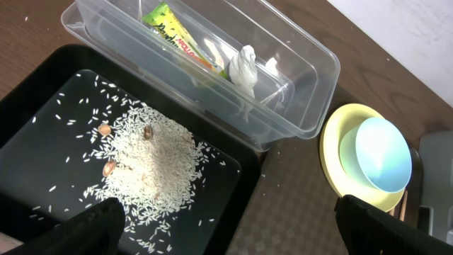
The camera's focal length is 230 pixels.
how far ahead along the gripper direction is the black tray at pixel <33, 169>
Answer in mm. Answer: 126 millimeters
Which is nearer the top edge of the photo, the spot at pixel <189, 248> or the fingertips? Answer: the fingertips
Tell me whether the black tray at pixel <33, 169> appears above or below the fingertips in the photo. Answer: above
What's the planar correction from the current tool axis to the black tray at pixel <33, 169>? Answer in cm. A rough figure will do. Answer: left by 21 centimeters; down by 7 centimeters
